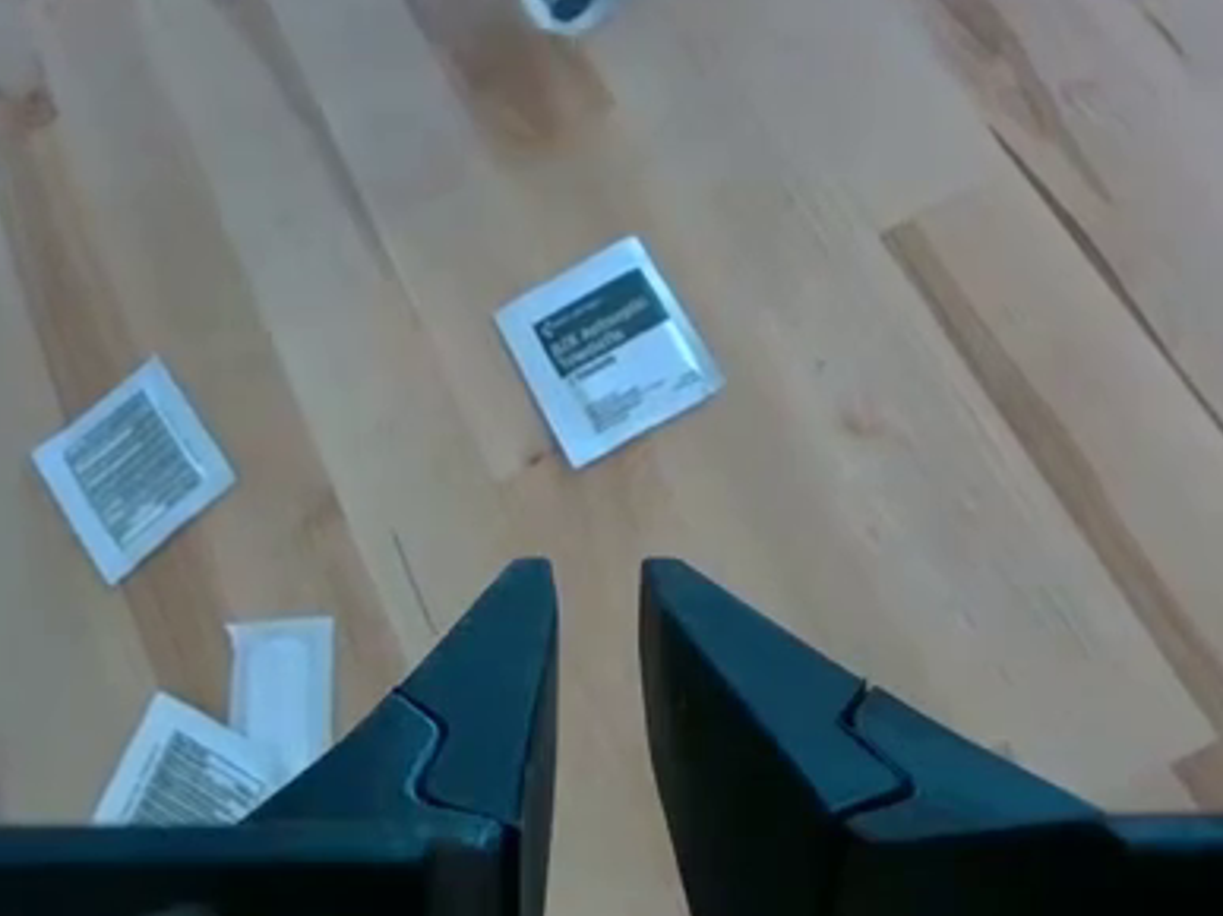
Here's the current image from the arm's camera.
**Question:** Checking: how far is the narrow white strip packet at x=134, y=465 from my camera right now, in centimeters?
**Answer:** 33.0

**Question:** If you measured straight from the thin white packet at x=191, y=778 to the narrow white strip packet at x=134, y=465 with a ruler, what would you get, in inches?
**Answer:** 3.9

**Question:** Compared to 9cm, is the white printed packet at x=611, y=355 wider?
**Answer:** No.

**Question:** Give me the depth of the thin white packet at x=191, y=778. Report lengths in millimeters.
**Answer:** 296

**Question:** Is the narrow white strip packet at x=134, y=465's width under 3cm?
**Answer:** No.

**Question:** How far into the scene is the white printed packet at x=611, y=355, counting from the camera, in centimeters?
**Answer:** 30.3

